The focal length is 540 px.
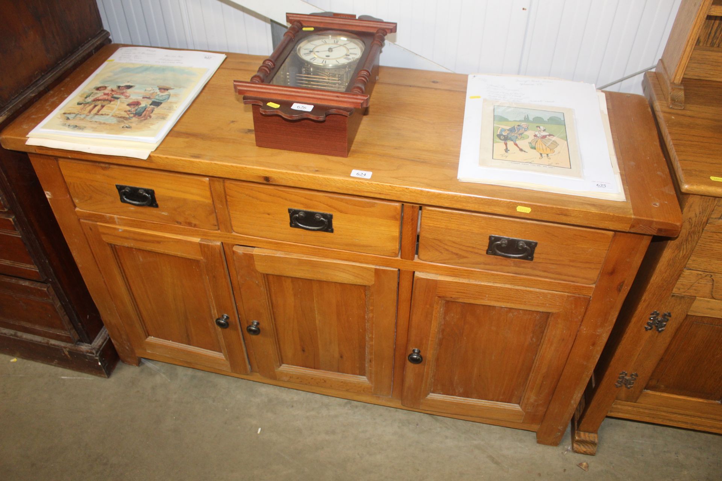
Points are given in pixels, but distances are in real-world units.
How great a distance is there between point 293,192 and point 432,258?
333mm

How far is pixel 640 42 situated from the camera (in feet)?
4.45

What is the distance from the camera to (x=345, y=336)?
4.72ft

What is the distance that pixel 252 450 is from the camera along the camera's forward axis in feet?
5.11

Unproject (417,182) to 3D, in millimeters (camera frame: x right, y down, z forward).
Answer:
(112, -113, 1067)

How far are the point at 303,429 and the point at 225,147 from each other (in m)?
0.89

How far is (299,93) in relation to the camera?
1.09m

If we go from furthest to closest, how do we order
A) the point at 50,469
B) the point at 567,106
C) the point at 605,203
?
the point at 50,469, the point at 567,106, the point at 605,203

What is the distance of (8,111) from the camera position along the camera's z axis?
1240 mm

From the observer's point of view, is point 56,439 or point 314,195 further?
point 56,439

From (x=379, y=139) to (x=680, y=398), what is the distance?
108 centimetres

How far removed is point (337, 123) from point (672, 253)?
748 millimetres

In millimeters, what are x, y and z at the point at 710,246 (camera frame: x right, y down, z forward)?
(719, 12, 1120)

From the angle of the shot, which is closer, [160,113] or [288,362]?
[160,113]

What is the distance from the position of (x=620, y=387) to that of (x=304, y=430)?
2.91 ft

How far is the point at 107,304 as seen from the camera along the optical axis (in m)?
1.57

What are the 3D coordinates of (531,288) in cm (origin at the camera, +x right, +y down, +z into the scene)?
(37, 11, 119)

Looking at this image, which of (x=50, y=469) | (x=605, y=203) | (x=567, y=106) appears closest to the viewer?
(x=605, y=203)

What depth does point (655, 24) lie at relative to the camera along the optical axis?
1.32 metres

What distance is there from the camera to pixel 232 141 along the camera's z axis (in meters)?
1.19

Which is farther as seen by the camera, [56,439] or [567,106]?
[56,439]

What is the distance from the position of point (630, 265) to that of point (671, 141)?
28 cm

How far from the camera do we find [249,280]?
136 centimetres
